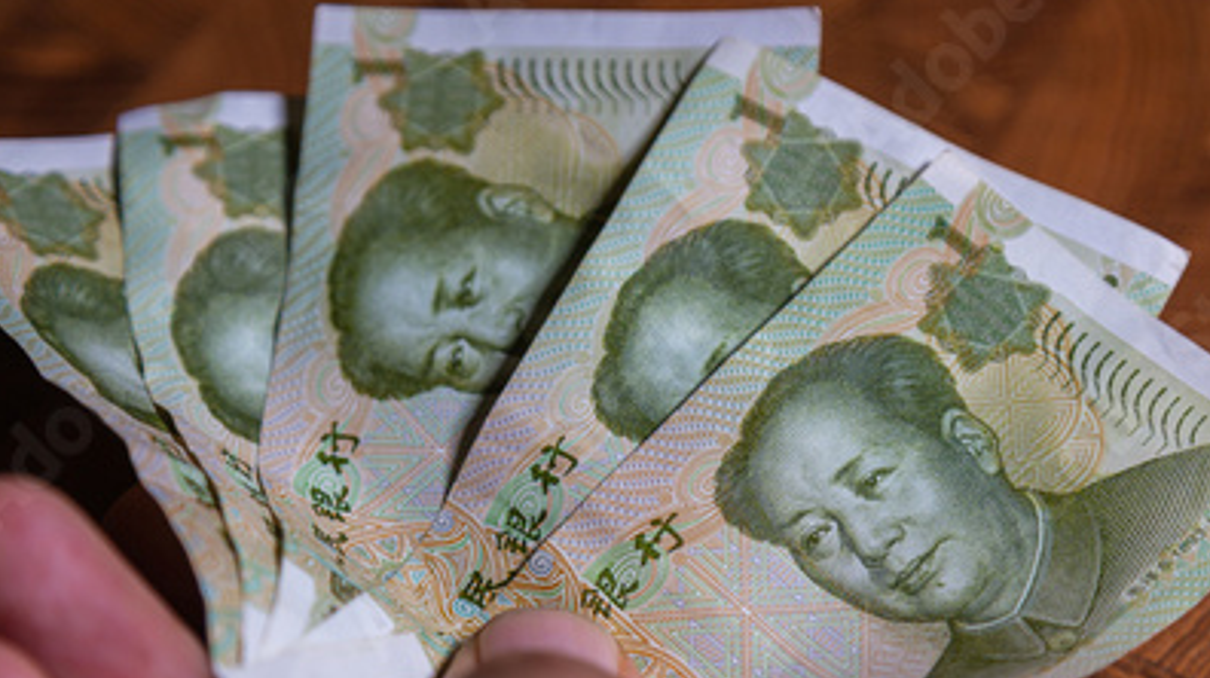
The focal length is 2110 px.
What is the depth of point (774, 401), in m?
0.236
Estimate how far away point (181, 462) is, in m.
0.232
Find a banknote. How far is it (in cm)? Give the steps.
Location: (710, 291)
Edges: (404, 578), (924, 132)
Span in pixels = √((924 - 404)² + (578 - 132)²) = 685 px
Actual span ≈ 7.8 cm
Depth = focal length · actual span / span in pixels = 2110 · 7.8 / 685 = 24.0 cm
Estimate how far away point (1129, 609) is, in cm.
22.4
